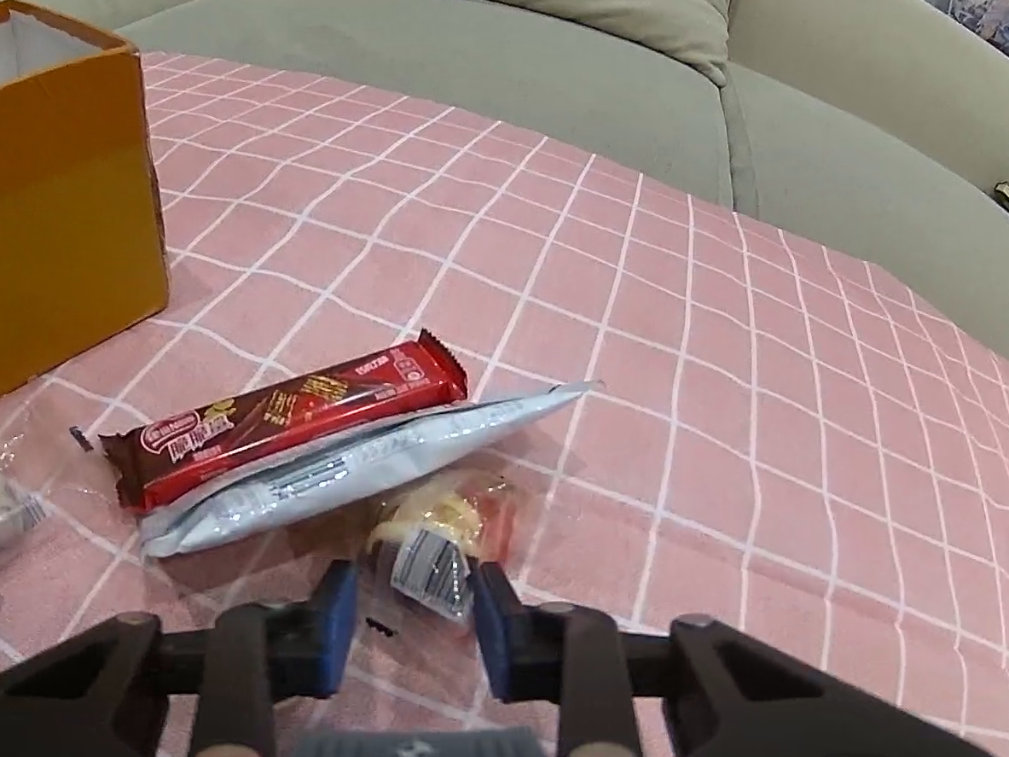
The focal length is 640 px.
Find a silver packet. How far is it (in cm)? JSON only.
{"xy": [359, 468], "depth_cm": 15.9}
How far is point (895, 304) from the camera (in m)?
0.358
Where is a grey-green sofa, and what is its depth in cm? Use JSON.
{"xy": [512, 73], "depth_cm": 51.1}
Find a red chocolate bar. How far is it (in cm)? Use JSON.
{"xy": [290, 417], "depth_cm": 20.6}
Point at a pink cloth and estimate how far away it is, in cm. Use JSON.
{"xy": [724, 362], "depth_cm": 27.3}
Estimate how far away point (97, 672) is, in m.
0.078
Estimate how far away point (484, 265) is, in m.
0.296
